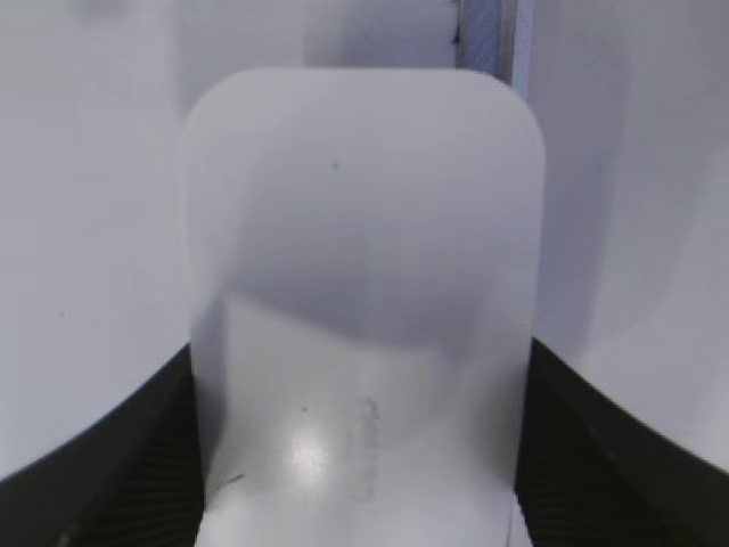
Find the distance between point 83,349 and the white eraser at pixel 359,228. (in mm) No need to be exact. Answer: 99 mm
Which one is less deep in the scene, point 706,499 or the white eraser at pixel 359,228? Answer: Point 706,499 is closer.
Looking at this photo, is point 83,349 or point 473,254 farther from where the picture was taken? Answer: That would be point 83,349.
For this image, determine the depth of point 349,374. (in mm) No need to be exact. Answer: Point 349,374 sits about 101 mm away.
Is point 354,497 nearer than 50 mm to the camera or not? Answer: nope
